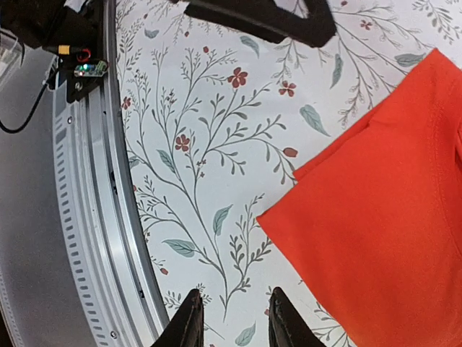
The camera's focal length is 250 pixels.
Q: Suppose someone pokes the metal rail at (109,217) so it slides right in the picture; does it go toward the centre or away from the centre of the frame?
A: Toward the centre
Q: If you had to nudge the metal rail at (109,217) into the gripper's reach, which direction, left or right, in the camera frame would you nudge it?
A: Right
